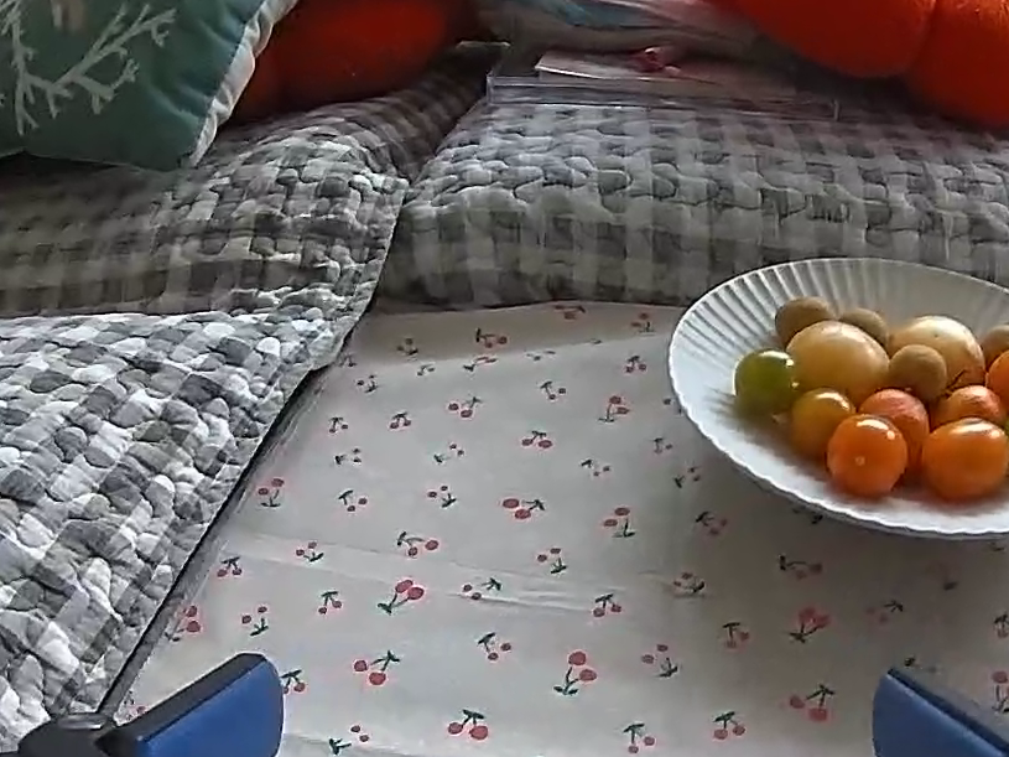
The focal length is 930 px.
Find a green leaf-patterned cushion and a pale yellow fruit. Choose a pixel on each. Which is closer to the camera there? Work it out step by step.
Green leaf-patterned cushion: pixel (120, 47), depth ≈ 48.2 cm
Pale yellow fruit: pixel (836, 354), depth ≈ 38.2 cm
Comparison: 38.2 < 48.2
Closer to the camera: pale yellow fruit
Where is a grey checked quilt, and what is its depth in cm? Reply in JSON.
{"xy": [540, 198], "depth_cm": 49.6}
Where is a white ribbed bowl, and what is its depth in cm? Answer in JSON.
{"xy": [726, 327], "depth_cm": 42.2}
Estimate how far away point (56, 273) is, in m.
0.498
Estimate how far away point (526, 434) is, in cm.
42.2
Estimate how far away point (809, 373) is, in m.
0.384
